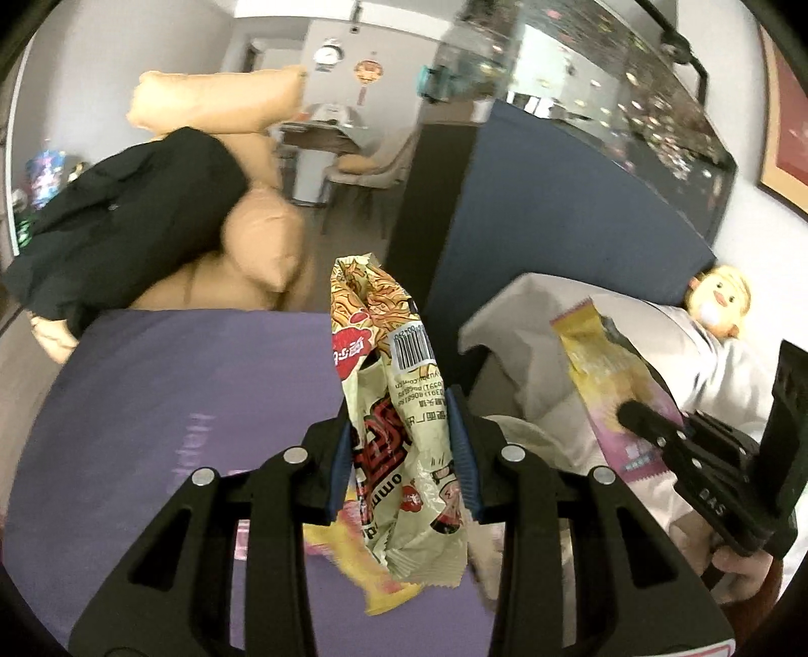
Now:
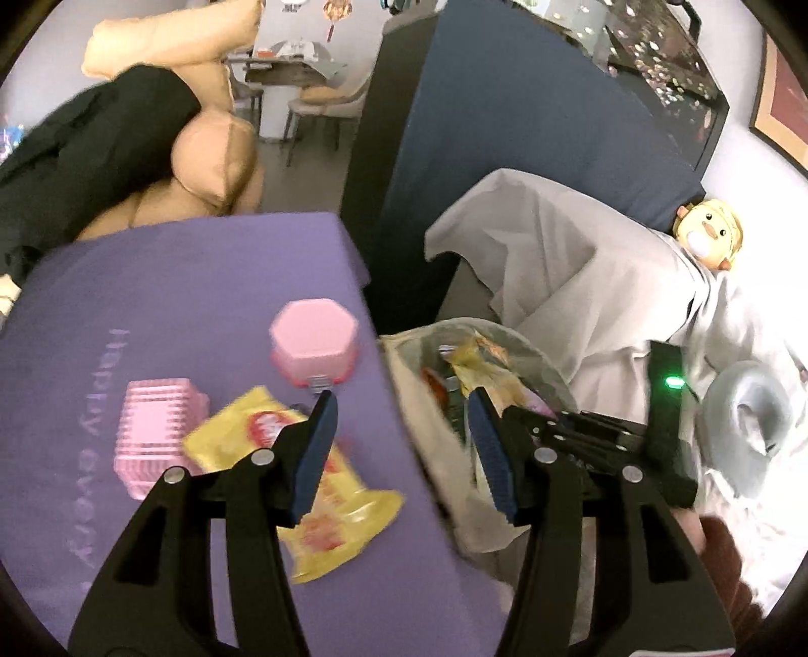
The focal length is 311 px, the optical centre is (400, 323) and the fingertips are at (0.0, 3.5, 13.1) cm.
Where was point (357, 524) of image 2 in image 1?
[412, 567]
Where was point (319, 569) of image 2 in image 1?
[385, 605]
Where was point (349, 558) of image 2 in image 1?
[409, 598]
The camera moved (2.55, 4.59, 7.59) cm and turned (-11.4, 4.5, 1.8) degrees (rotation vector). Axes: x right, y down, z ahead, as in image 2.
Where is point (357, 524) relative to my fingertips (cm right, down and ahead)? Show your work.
In image 1: (412, 567)
Lens distortion: too large to triangulate
Estimated depth ≈ 13.9 cm
Right of the camera ≈ -2.3 cm
Down from the camera ≈ 10.7 cm
Offset = (right, down, depth) − fingertips = (-2.3, 10.7, 13.9) − (0.0, 3.5, 13.1) = (-2.3, 7.2, 0.8) cm
Is that point where the fingertips would close? no
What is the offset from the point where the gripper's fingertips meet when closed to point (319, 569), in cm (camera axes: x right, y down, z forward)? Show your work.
In image 1: (385, 605)
Lens distortion: too large to triangulate
Estimated depth ≈ 12.2 cm
Right of the camera ≈ -4.3 cm
Down from the camera ≈ 13.0 cm
Offset = (right, down, depth) − fingertips = (-4.3, 13.0, 12.2) − (0.0, 3.5, 13.1) = (-4.3, 9.5, -0.9) cm
Is that point where the fingertips would close? no
